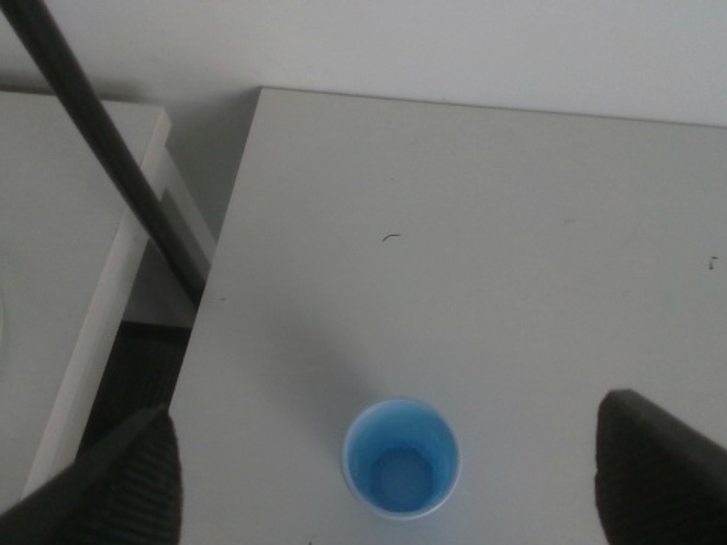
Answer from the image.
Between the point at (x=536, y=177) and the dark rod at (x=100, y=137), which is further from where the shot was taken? The point at (x=536, y=177)
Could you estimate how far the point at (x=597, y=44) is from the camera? 55.7 cm
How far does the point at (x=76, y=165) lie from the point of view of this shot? 62.6 cm
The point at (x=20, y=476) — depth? 47.4 cm
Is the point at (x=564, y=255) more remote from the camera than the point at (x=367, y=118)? No
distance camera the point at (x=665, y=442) 9.4 cm
